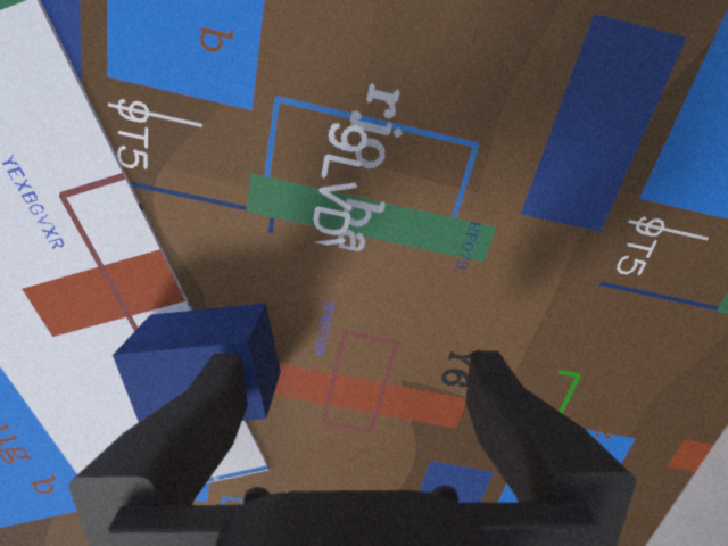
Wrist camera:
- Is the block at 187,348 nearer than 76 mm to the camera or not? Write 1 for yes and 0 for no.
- 0
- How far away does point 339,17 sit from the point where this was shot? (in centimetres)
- Roughly 12.5 cm.
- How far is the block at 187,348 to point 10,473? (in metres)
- About 0.128 m apart.
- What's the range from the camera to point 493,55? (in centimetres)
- Roughly 12.9 cm from the viewpoint.
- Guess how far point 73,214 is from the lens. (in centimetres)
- It's roughly 14.7 cm from the lens.
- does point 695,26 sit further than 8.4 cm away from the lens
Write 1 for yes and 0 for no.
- 1
